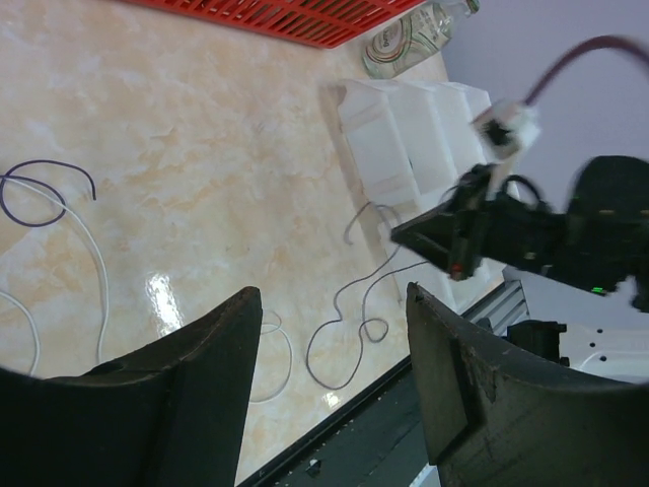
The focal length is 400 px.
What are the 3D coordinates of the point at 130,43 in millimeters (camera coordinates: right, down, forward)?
(-172, -173, 338)

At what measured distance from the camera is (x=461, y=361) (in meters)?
0.08

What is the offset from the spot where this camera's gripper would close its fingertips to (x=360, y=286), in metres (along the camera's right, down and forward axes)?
(0.037, 0.033, 0.343)

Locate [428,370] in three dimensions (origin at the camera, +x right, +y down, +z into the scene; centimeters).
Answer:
(2.8, 3.6, 11.1)

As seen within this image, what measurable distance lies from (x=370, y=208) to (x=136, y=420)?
1.618 ft

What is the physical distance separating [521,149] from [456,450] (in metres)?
0.28

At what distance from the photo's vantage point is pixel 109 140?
1.019 ft

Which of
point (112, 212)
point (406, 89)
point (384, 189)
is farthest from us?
point (406, 89)

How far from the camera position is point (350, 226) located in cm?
50.1

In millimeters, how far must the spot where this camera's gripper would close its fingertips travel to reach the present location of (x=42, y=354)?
223

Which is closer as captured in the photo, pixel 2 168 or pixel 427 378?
pixel 427 378

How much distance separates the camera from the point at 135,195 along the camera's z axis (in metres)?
0.32

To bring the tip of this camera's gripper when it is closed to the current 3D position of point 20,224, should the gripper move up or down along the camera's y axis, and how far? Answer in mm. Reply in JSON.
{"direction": "up", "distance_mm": 32}

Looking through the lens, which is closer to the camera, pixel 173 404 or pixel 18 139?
pixel 173 404

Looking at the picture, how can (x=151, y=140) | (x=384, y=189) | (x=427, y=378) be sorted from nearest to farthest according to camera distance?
1. (x=427, y=378)
2. (x=151, y=140)
3. (x=384, y=189)

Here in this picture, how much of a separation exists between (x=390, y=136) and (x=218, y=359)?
1.390 feet

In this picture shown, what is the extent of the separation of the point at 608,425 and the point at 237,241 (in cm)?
35.6

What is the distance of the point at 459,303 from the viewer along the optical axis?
580 mm

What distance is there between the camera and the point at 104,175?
0.997 ft

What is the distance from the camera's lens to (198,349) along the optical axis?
0.09m

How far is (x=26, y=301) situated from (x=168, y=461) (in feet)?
0.82

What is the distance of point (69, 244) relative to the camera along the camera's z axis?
0.28m

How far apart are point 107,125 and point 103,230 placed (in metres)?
0.09

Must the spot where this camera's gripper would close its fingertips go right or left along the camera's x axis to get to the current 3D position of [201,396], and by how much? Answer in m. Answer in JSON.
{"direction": "left", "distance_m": 0.028}

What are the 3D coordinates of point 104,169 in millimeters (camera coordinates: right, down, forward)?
(-174, -58, 305)

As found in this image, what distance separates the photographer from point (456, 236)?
36.8cm

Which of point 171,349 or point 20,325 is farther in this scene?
point 20,325
